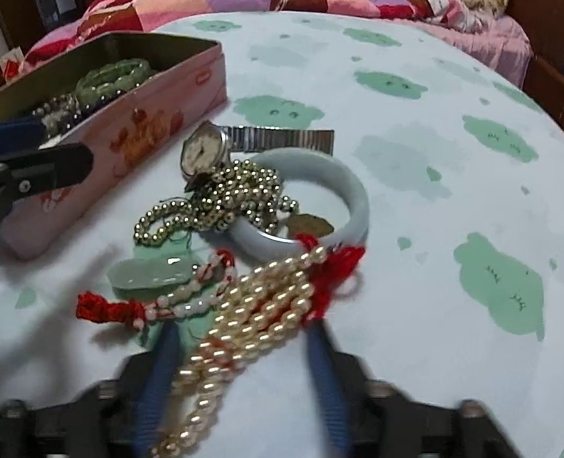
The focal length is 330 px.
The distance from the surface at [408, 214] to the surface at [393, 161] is 4 cm.
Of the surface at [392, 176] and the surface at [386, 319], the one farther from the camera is the surface at [392, 176].
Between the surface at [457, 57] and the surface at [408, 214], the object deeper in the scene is the surface at [457, 57].
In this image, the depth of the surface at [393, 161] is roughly 20 cm.
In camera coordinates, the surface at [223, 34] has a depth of 34 cm.
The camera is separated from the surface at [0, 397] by 9 cm.
